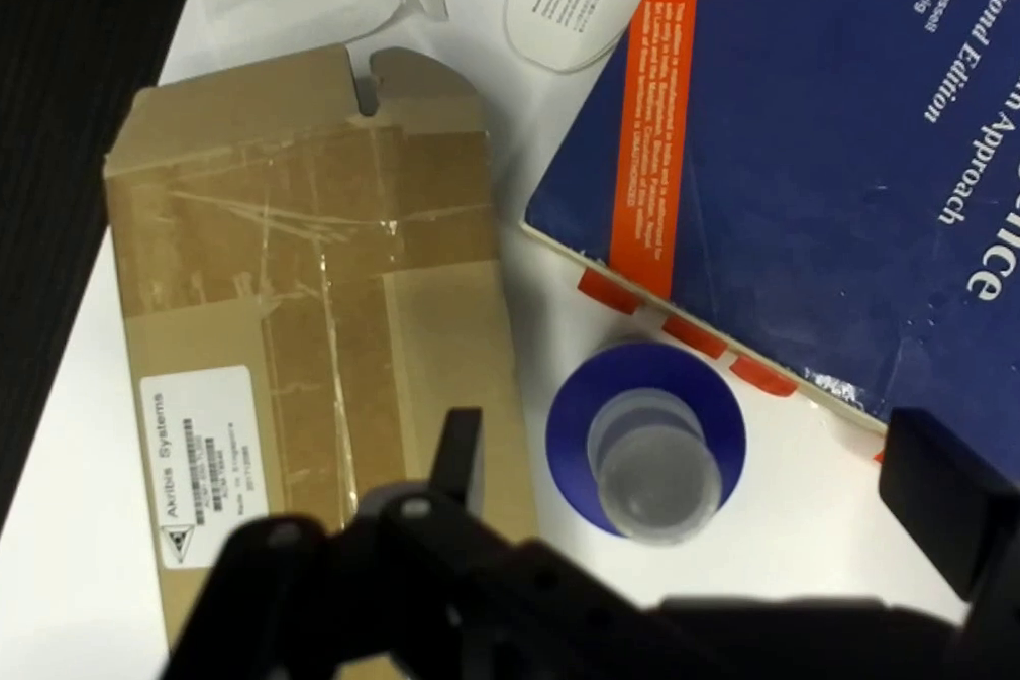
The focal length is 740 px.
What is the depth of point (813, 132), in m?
0.28
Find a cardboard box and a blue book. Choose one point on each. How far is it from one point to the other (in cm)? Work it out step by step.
Cardboard box: at (304, 216), depth ≈ 27.3 cm
Blue book: at (864, 169), depth ≈ 27.4 cm
Gap in the image plane ≈ 20.7 cm
Depth gap = 27.4 - 27.3 = 0.1 cm
Straight-line distance = √(gap in the image plane² + depth gap²) = √(20.7² + 0.1²) = 20.7 cm
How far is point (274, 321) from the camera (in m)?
0.28
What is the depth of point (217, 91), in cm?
28.8
